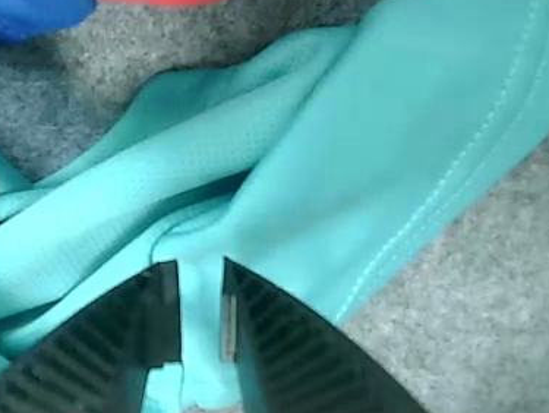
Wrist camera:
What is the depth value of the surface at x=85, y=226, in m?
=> 0.131
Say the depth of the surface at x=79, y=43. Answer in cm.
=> 15.0
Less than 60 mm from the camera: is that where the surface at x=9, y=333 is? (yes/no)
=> no
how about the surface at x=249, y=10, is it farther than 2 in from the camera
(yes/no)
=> yes
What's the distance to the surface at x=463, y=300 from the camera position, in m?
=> 0.183
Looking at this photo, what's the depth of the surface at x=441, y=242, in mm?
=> 176
